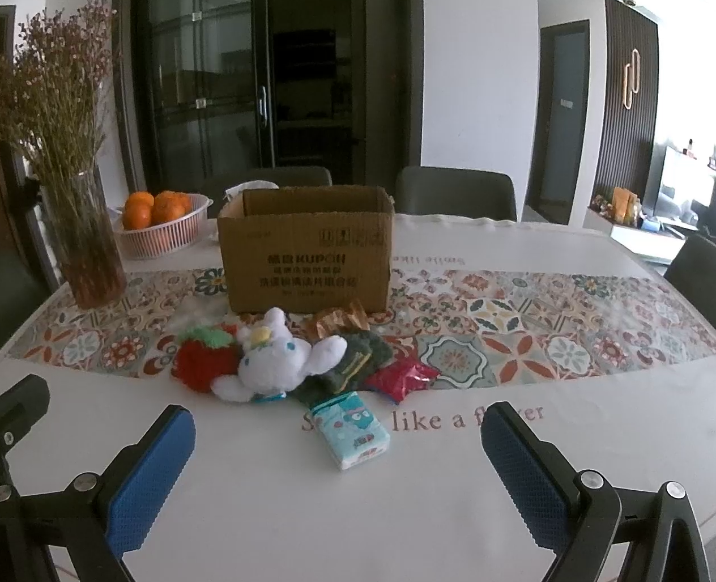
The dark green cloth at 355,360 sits 383 mm from the camera.
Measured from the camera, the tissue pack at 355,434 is 300 mm away.
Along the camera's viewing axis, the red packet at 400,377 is 368 mm out.
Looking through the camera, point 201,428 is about 325 mm away.
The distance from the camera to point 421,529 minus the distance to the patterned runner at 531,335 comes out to -227 mm.
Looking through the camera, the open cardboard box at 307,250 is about 448 mm away.
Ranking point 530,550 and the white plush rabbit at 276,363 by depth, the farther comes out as the white plush rabbit at 276,363.
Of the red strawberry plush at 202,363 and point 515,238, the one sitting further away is point 515,238.
